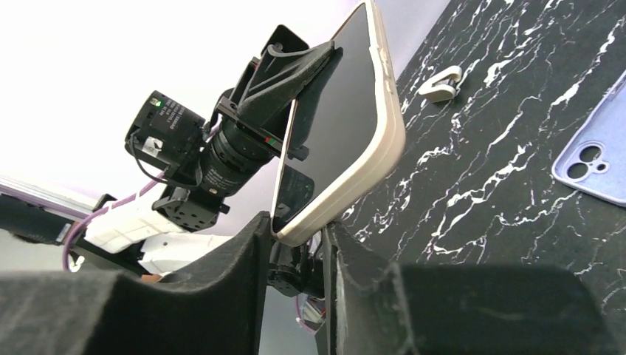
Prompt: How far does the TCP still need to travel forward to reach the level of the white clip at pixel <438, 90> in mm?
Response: 341mm

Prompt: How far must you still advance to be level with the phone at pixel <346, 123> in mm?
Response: 16mm

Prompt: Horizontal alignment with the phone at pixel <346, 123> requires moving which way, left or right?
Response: right

